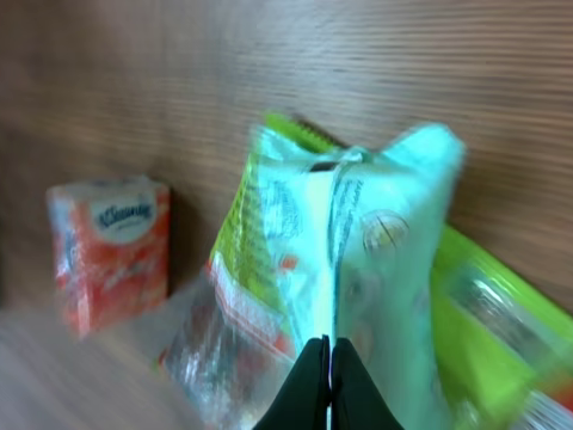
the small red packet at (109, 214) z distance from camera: 7in.
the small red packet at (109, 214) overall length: 3in.
